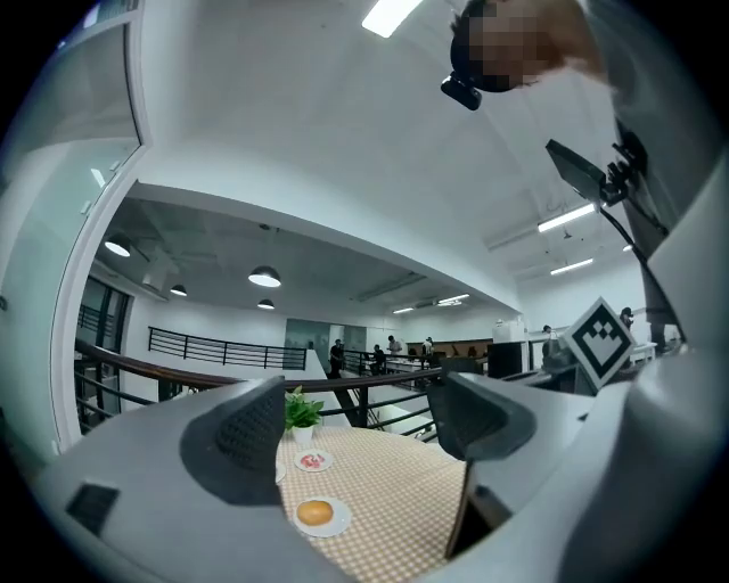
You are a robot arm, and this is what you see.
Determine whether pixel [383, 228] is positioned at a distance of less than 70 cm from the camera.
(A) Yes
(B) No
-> (B)
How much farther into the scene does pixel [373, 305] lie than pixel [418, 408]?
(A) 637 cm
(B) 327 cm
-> (B)
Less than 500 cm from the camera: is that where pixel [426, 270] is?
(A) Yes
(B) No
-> (A)
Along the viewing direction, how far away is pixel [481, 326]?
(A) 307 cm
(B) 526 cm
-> (B)
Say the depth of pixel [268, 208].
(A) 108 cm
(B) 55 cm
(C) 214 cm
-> (A)
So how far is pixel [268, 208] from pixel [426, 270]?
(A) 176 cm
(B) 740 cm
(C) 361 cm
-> (A)
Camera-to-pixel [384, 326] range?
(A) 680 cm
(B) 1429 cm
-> (A)
